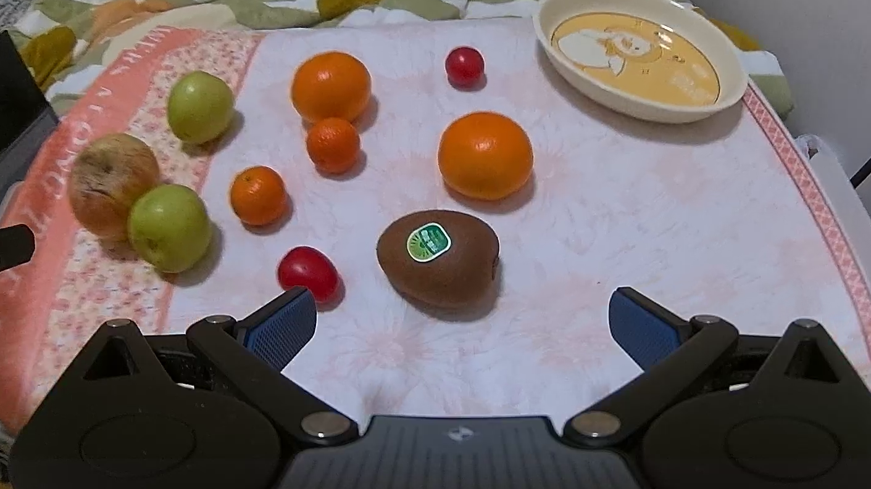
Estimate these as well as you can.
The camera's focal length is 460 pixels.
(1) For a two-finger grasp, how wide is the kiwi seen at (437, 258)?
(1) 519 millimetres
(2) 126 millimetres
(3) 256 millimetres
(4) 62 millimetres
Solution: 4
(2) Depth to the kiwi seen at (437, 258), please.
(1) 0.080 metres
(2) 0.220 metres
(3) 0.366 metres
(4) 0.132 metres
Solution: 2
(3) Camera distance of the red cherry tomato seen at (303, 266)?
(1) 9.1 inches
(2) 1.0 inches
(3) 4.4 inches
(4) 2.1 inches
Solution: 1
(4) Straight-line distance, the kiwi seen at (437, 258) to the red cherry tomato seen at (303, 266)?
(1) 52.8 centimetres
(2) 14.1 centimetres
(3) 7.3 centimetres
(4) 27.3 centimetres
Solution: 3
